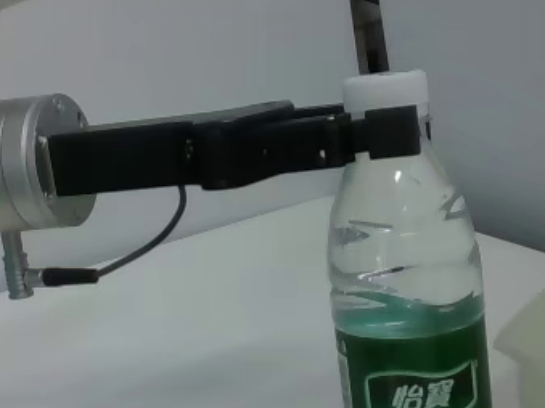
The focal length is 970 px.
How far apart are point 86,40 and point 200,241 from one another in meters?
0.193

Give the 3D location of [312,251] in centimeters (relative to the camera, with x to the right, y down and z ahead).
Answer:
(3.2, 3.8, 76.9)

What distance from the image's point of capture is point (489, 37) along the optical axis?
0.737 meters

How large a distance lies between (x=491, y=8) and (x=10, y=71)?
373 millimetres

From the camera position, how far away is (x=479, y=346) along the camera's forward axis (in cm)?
37.3

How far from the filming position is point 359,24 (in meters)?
0.901

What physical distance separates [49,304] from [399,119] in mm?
465

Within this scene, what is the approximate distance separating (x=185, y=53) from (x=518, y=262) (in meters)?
0.336

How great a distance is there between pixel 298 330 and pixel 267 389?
81 mm

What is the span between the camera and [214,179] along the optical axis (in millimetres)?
373

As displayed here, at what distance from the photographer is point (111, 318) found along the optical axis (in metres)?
0.697

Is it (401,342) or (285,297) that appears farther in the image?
(285,297)

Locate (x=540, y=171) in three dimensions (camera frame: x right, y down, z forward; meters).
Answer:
(0.196, -0.024, 0.719)

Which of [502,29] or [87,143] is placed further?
[502,29]

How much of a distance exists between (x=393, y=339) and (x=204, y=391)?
0.218 metres

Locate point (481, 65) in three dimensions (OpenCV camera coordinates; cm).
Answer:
(16.0, -10.6, 75.6)

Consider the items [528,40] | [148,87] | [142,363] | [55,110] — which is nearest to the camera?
[55,110]

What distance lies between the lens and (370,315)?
363 millimetres

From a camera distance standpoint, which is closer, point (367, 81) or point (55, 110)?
point (367, 81)

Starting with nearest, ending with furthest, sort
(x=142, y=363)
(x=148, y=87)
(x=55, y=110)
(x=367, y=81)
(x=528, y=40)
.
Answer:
(x=367, y=81) → (x=55, y=110) → (x=142, y=363) → (x=528, y=40) → (x=148, y=87)

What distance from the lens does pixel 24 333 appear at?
69.5 cm

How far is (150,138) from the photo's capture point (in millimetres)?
379

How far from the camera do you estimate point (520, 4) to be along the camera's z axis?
0.693m
